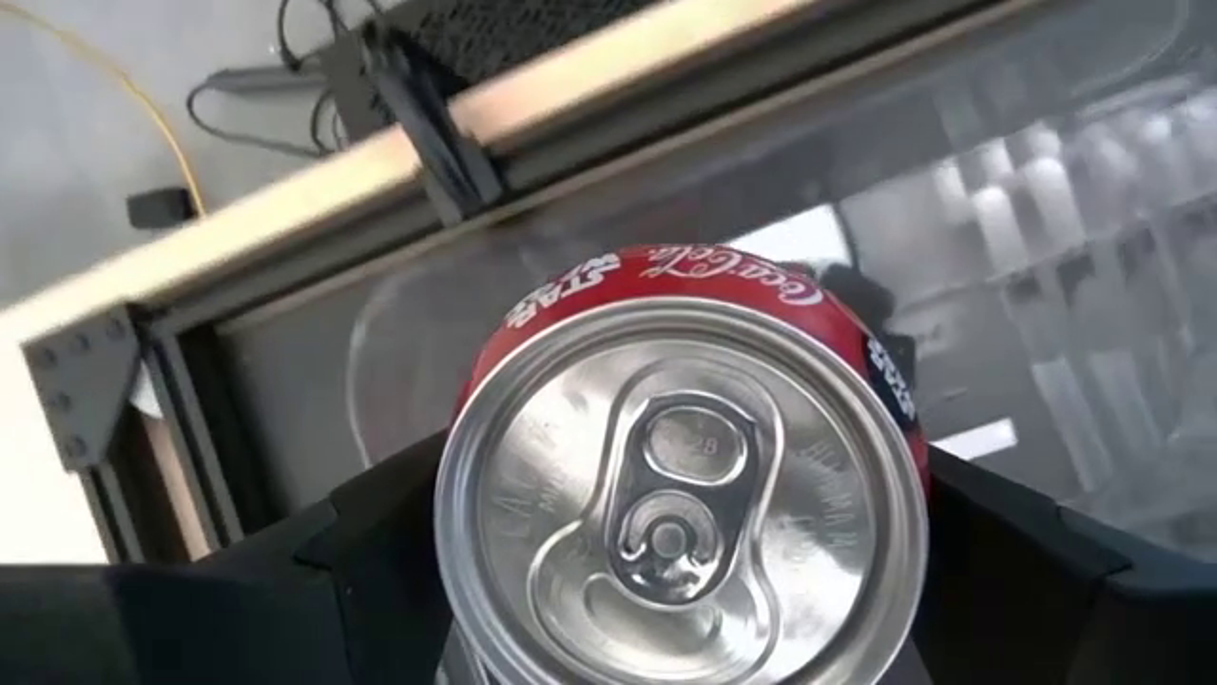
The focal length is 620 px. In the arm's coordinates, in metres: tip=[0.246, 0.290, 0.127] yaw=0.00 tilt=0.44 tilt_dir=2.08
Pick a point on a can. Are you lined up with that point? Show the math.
Can: pixel (681, 539)
Spot straight below the gripper: (671, 455)
Error right in the image ≈ 0.005 m
Error up in the image ≈ -0.006 m
Image right, in the arm's axes = (cos(yaw), sin(yaw)) = (cos(0.00), sin(0.00)) = (1.000, 0.000)
Image up, in the arm's axes = (-sin(yaw), cos(yaw)) = (0.000, 1.000)
Move = error right × image right + error up × image up = 0.005 × (1.000, 0.000) + (-0.006) × (0.000, 1.000) = (0.005, -0.006) m
Target = tip + move = (0.246, 0.290) + (0.005, -0.006) = (0.251, 0.284) m
Distance to move = √(0.005² + (-0.006)²) = 0.008 m
Lined up (within 0.02 m)? 0.008 < 0.02, so yes
